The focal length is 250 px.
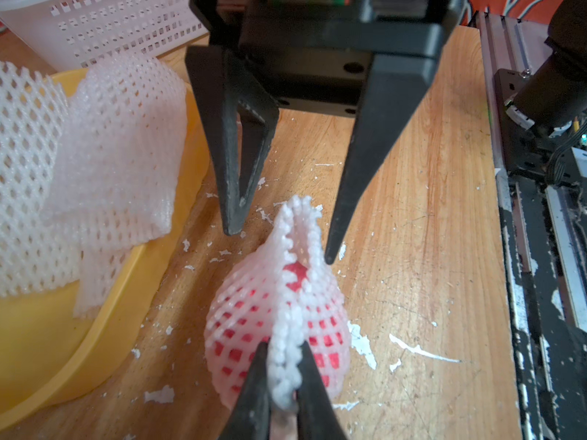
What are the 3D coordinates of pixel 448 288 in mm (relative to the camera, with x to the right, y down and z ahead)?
(140, 58, 232)

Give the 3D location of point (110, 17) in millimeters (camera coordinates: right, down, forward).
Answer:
(-232, -240, 295)

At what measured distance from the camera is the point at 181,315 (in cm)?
20.0

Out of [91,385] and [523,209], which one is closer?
[91,385]

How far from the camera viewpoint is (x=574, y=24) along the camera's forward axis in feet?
0.801

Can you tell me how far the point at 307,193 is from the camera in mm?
271

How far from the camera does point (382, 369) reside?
7.74 inches

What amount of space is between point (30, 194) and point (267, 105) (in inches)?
7.11

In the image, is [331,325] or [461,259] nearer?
[331,325]

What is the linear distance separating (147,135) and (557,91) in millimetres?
424

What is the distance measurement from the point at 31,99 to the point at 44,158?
0.040m

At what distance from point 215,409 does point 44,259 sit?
6.43 inches

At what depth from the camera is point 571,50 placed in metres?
0.254

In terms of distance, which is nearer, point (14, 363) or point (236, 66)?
point (236, 66)

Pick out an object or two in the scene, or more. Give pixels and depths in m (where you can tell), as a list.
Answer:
- yellow bowl (22, 362): 0.171 m
- white foam net (281, 304)

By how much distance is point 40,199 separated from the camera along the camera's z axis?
0.171 m

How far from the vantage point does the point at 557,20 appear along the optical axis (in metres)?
0.259

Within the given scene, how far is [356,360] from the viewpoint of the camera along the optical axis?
0.648 feet
